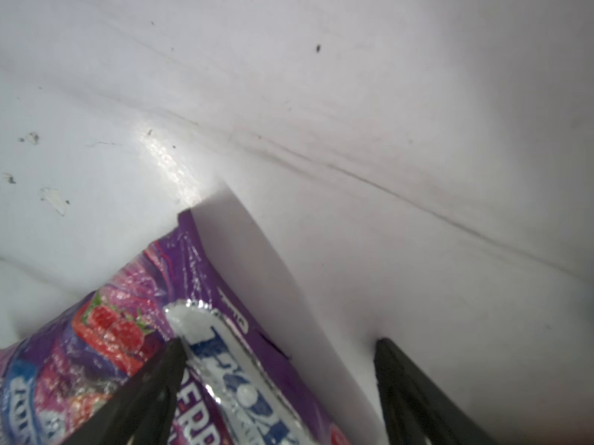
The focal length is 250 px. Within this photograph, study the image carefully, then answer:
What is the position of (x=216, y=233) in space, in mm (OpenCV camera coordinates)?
(-32, 4, 96)

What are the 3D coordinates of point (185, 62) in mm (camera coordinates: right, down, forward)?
(-37, -50, 79)

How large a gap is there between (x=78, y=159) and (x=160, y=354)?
0.077 meters

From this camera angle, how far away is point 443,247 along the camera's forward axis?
0.292ft

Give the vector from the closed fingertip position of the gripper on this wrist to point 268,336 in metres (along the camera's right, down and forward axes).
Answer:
(-0.005, -0.003, 0.008)

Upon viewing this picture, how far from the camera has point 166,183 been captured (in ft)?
0.300

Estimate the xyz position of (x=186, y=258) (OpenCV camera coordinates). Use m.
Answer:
(-0.039, 0.012, 0.085)

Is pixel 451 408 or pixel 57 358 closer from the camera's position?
pixel 451 408

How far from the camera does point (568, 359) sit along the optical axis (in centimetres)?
9.6

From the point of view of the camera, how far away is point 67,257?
104 mm

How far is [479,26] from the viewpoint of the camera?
7.1 centimetres

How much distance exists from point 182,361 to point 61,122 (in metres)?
0.097

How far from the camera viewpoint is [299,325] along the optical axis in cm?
10.4

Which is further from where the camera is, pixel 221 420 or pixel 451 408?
pixel 221 420

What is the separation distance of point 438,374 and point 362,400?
0.032 meters

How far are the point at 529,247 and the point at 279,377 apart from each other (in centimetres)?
9.3

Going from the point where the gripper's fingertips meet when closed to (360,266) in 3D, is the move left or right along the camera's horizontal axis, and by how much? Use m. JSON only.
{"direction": "right", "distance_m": 0.030}

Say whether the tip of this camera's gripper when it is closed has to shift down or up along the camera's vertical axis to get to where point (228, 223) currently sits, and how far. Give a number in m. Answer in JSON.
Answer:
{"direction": "up", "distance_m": 0.047}

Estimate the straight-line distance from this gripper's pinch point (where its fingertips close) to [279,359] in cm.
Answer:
0.4

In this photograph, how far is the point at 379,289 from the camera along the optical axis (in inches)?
3.76

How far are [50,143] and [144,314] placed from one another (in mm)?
74

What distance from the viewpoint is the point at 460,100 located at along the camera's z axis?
0.076 metres

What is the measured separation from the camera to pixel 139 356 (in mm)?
92

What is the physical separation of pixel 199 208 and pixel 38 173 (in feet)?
0.232
